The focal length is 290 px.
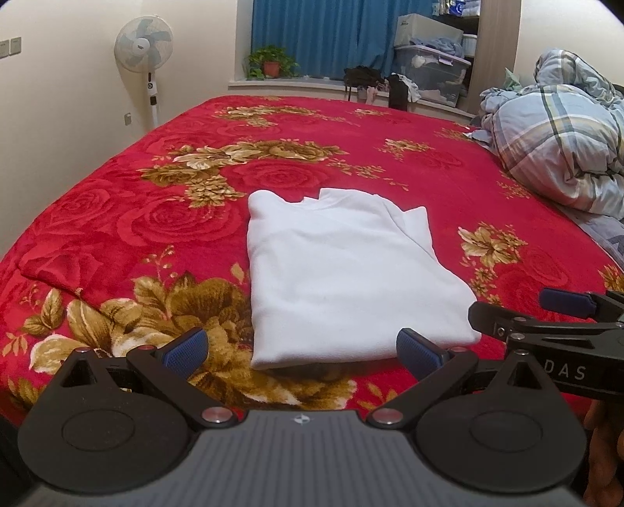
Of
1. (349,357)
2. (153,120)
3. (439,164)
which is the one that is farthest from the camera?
(153,120)

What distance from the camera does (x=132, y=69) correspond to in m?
1.442

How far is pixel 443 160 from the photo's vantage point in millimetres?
851

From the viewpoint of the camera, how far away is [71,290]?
0.284 metres

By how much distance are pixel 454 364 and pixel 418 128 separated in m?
1.401

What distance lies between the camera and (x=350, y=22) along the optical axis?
1.945 metres

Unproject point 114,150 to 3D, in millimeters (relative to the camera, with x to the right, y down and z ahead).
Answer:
(-1344, -779, 1627)

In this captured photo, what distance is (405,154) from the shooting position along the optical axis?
0.826 metres

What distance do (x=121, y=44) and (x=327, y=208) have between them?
2042mm

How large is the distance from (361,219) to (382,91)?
6.719ft

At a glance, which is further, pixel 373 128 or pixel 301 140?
pixel 373 128

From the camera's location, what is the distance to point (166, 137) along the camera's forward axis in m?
0.799

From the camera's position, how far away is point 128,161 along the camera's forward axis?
620 millimetres

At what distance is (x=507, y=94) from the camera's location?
112.9cm

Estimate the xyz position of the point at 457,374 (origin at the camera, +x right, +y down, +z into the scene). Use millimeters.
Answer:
(47, 35, 75)

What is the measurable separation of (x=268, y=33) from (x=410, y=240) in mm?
2699

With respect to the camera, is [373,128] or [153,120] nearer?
[373,128]
